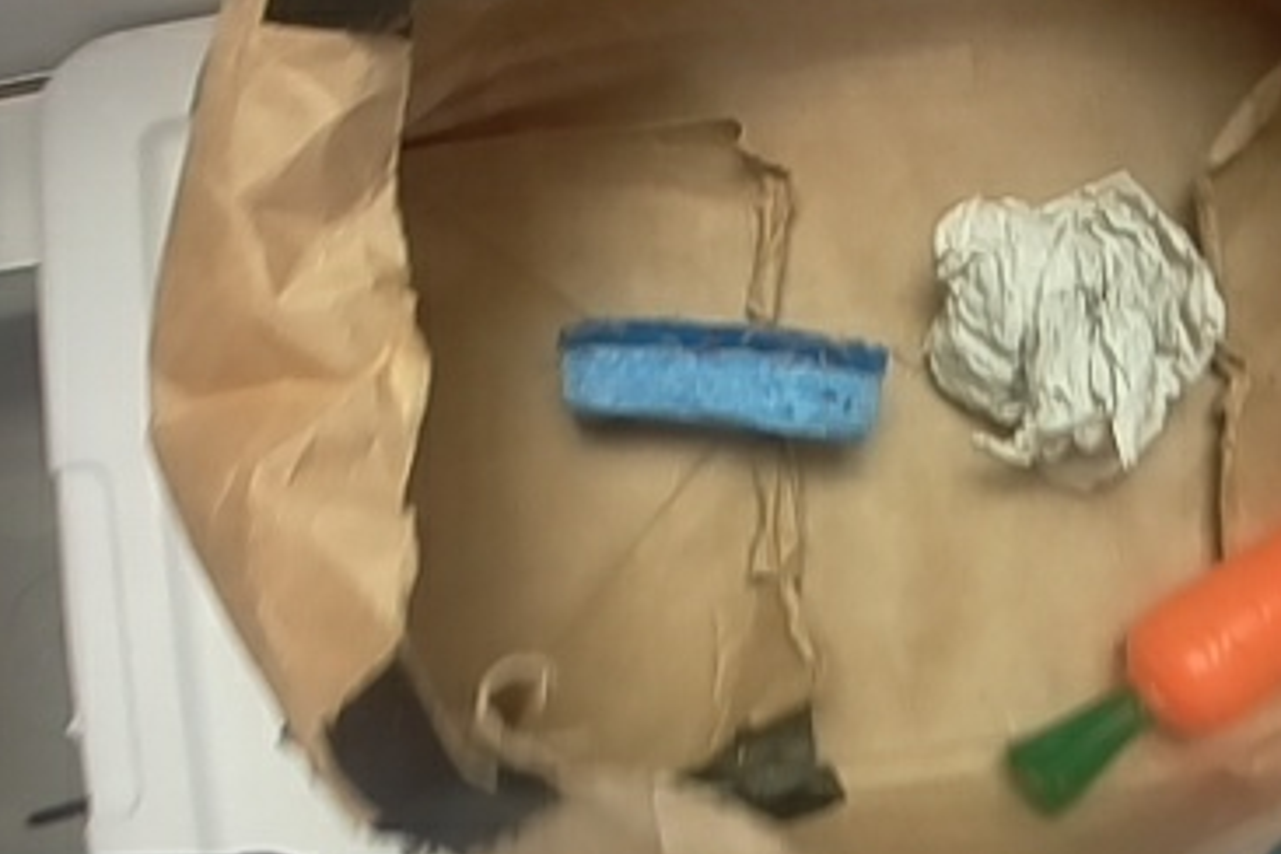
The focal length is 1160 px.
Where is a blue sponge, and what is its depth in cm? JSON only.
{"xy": [778, 383], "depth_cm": 23.7}
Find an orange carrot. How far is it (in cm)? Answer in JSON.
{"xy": [1254, 621], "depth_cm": 24.3}
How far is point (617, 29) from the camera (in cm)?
26.1
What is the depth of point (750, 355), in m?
0.238
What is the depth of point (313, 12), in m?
0.155
